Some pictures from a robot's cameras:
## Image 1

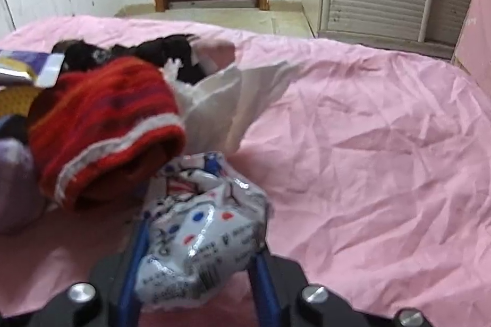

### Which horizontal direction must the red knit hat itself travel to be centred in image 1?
right

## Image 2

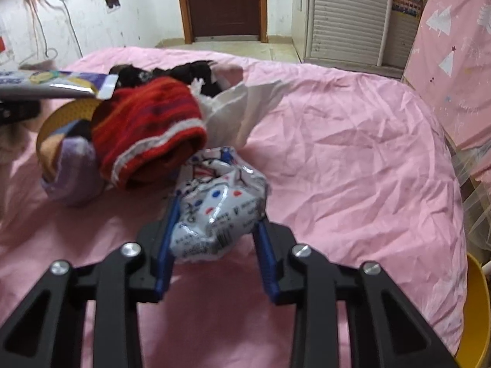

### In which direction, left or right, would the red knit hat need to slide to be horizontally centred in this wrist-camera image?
right

